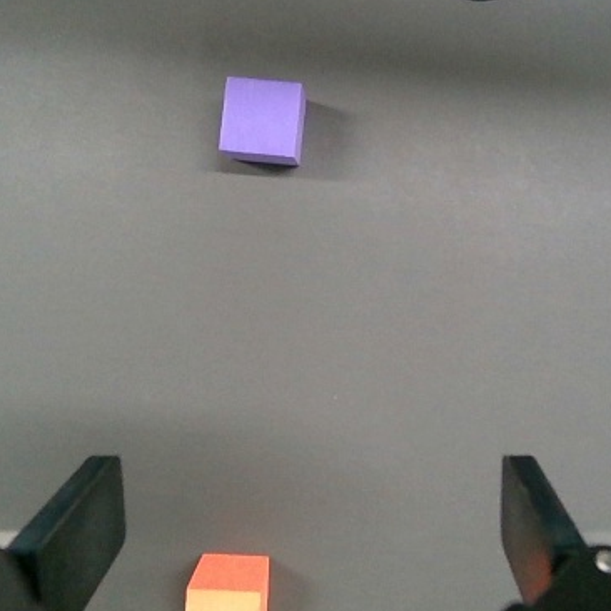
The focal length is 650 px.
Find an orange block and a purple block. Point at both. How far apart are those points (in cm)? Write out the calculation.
Orange block: pixel (227, 591), depth: about 52.1 cm
Purple block: pixel (261, 131), depth: about 52.2 cm
Gap in the image plane: about 37.5 cm
Depth gap = 52.2 - 52.1 = 0.1 cm
Distance = sqrt(gap in the image plane^2 + depth gap^2) = sqrt(37.5^2 + 0.1^2) = 37.5 cm
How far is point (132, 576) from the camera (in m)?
0.58
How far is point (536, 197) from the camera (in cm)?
57.8
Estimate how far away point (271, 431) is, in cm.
57.7
